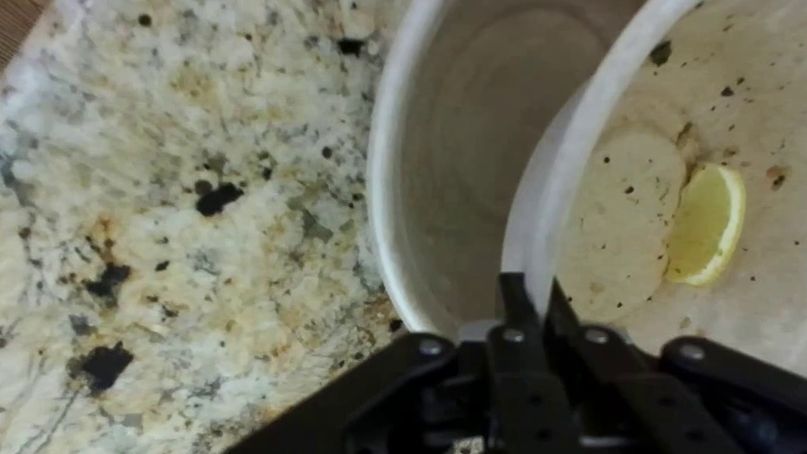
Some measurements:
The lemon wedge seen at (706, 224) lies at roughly 24.8 centimetres from the camera.
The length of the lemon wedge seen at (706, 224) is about 5.3 centimetres.
